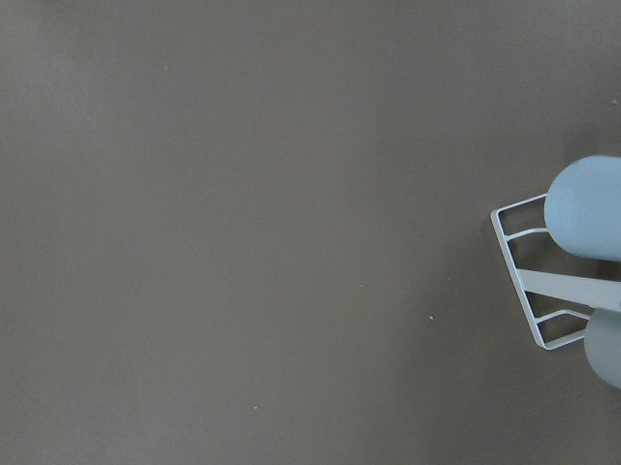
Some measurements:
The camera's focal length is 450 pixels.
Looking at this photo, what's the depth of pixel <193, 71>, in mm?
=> 422 millimetres
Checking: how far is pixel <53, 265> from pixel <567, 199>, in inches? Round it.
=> 17 inches
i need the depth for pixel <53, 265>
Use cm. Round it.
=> 42 centimetres
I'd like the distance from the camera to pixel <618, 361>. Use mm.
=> 304 millimetres
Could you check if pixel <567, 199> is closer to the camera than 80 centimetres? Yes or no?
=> yes
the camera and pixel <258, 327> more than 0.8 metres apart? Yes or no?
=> no
